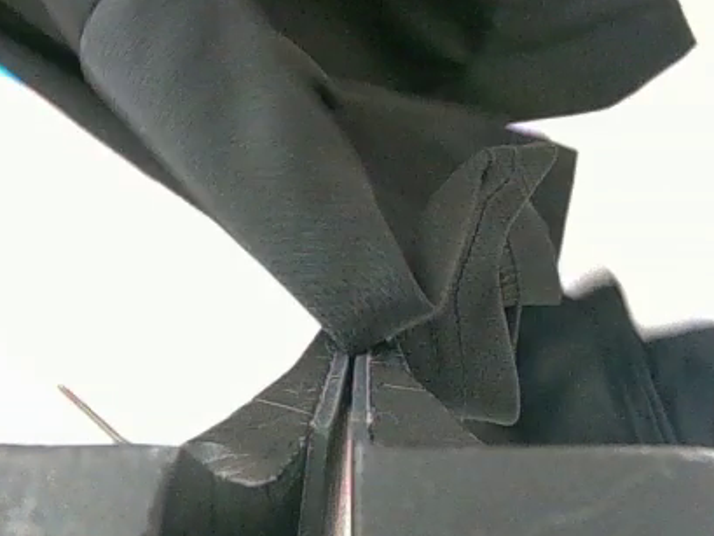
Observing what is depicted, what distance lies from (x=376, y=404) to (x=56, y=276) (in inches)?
29.13

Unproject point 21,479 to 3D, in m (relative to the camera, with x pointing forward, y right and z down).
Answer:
(0.034, -0.016, 0.010)

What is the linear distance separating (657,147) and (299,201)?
1.109 ft

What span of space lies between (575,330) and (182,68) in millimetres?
310

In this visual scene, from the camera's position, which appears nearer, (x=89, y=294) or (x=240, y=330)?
(x=240, y=330)

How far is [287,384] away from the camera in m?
0.102

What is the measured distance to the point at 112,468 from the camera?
34mm

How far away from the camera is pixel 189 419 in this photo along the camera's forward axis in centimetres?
60.4

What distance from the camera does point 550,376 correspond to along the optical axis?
40.1cm

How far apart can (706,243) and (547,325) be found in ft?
0.333

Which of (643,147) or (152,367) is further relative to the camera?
(152,367)

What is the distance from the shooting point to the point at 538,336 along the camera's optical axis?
41.3cm

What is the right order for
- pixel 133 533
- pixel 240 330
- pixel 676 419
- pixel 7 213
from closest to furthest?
pixel 133 533, pixel 676 419, pixel 240 330, pixel 7 213

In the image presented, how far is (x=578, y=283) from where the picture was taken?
41.4 centimetres

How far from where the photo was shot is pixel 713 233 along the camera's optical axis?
1.229 feet

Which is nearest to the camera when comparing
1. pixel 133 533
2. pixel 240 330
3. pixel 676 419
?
pixel 133 533

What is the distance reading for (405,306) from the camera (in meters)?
0.131

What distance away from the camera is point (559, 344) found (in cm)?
40.5

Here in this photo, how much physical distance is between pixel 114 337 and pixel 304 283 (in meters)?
0.637

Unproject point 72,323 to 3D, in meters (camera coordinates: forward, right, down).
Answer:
(0.778, -0.317, 0.062)

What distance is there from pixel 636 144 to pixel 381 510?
43.3 cm

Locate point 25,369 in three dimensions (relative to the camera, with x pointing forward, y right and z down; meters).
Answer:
(0.763, -0.361, 0.110)

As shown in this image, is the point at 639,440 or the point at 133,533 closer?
the point at 133,533
